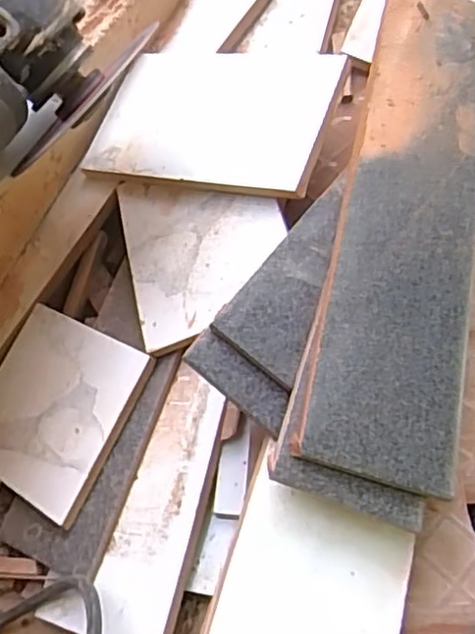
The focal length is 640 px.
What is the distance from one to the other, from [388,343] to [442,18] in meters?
0.209

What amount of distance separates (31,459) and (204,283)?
0.422ft

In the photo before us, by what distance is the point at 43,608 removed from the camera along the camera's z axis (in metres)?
0.322

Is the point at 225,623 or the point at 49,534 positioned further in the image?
the point at 49,534

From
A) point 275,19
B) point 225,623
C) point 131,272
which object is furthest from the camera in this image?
point 275,19

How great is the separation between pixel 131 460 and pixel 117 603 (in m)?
0.066

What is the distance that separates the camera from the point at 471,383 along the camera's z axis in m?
0.335

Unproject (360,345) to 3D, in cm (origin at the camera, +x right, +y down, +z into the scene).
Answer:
(5.4, 1.3, 27.8)

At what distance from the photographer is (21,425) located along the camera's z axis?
13.78 inches

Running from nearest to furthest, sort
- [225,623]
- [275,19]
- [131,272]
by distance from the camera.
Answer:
1. [225,623]
2. [131,272]
3. [275,19]

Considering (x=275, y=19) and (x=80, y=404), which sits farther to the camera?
(x=275, y=19)

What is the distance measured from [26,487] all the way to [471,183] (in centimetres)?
27.9

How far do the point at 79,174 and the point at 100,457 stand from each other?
0.589 ft

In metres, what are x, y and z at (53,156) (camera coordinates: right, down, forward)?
(-0.109, -0.095, 0.377)

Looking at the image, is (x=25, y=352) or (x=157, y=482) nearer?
(x=157, y=482)

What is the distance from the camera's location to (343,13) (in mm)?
408

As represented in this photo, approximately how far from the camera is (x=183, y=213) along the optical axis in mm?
357

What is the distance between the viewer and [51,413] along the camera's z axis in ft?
1.131

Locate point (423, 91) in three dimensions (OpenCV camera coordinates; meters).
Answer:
(0.101, -0.122, 0.339)

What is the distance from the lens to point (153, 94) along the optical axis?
1.294ft

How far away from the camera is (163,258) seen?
35.0cm

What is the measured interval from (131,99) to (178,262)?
123mm

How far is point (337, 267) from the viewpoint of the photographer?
0.289 metres
